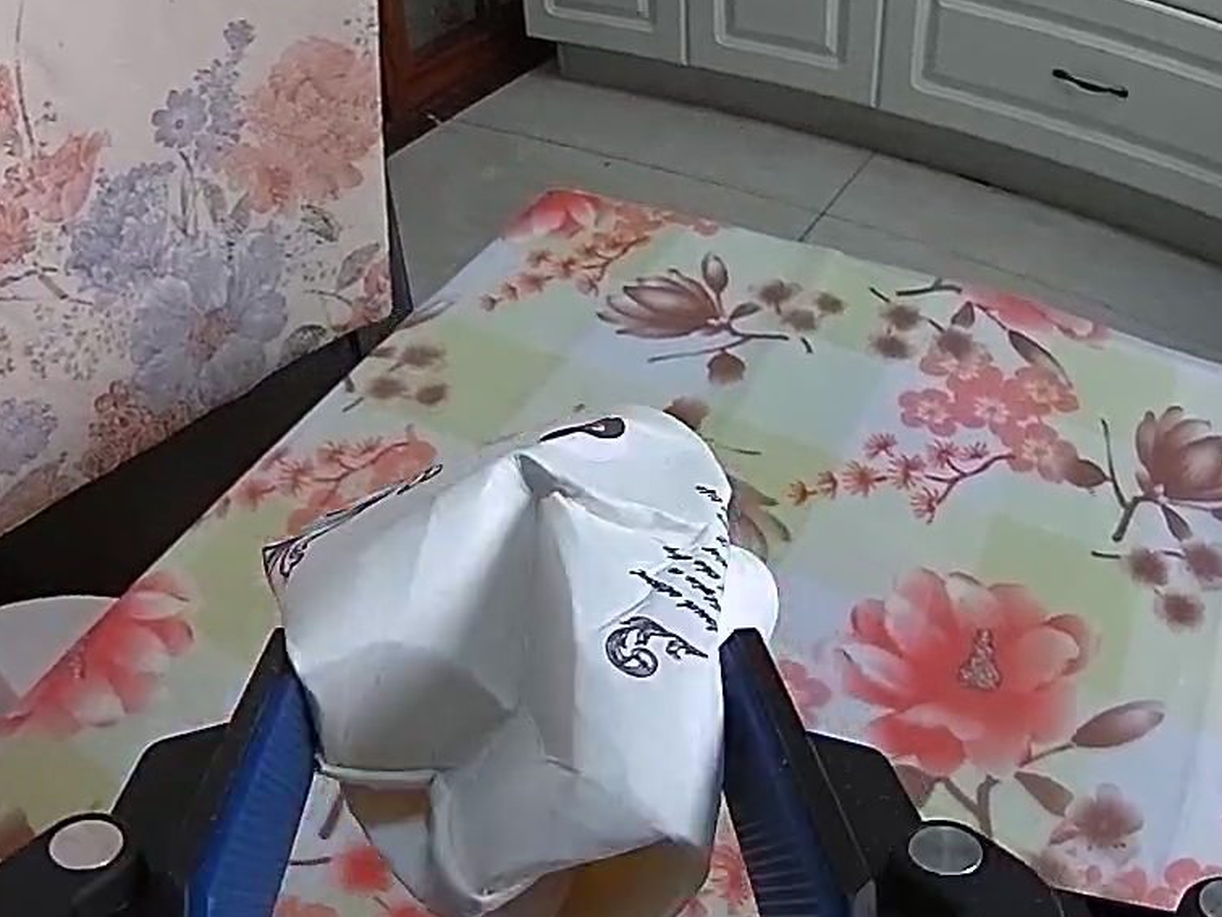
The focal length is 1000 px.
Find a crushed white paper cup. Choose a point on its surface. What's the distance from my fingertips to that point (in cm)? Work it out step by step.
Where the fingertips would meet: at (522, 688), depth ~ 12.9 cm
Crushed white paper cup: at (503, 633), depth ~ 11.2 cm
Forward = object depth - fingertip depth = 11.2 - 12.9 = -1.7 cm
Right of the fingertips ~ -0.2 cm
Down from the fingertips ~ -1.1 cm
Total distance = sqrt(forward**2 + right**2 + down**2) = sqrt((-1.7)**2 + (-0.2)**2 + (-1.1)**2) = 2.0 cm
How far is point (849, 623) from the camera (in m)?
0.281
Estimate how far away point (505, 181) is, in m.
1.739
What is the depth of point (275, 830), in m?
0.094
